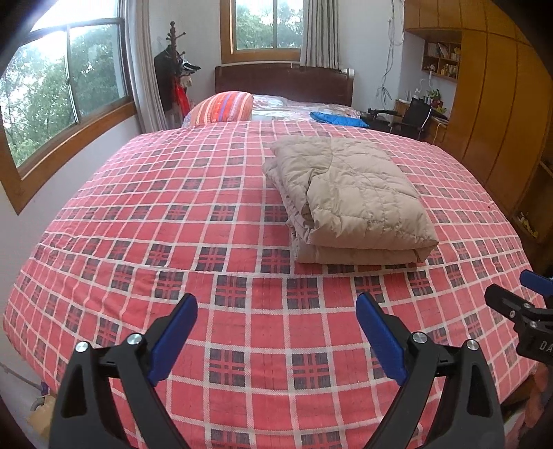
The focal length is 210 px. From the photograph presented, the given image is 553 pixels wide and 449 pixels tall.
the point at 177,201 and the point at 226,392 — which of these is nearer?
the point at 226,392

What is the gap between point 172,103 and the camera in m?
1.777

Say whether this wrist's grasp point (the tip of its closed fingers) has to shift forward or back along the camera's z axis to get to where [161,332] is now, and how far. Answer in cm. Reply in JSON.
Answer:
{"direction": "back", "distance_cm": 5.7}

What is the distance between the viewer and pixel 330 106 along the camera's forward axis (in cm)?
213.8

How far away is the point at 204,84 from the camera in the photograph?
215.4cm

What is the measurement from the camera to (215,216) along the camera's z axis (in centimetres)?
35.0

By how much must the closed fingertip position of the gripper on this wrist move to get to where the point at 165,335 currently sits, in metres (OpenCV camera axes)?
(-0.047, 0.007, -0.058)

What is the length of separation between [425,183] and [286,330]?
0.507 metres

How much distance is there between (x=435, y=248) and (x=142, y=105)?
7.196 feet

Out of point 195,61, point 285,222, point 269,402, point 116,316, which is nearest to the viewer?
point 269,402

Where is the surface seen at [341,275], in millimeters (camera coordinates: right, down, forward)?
(87, 54, 272)

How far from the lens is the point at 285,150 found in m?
0.321

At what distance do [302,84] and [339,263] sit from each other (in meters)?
2.655

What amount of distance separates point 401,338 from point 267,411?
0.174 meters

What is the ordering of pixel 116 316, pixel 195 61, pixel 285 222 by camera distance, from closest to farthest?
pixel 116 316
pixel 285 222
pixel 195 61

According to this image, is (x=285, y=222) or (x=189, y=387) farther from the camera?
(x=285, y=222)

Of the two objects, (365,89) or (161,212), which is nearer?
(161,212)

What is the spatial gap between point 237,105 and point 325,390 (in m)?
1.672

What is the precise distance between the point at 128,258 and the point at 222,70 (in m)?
2.764

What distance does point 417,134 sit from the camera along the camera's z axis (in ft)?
5.486

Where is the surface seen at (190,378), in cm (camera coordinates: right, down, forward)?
(-9.4, 15.6, 17.8)

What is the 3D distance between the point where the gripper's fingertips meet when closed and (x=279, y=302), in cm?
12.6

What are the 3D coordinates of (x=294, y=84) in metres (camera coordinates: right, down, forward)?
(0.218, -1.854, 2.124)

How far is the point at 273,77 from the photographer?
208.1cm

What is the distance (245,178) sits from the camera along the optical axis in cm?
43.2

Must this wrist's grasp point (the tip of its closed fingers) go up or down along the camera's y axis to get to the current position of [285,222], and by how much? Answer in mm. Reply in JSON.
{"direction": "up", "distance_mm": 55}

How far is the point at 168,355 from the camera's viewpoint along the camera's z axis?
0.070m
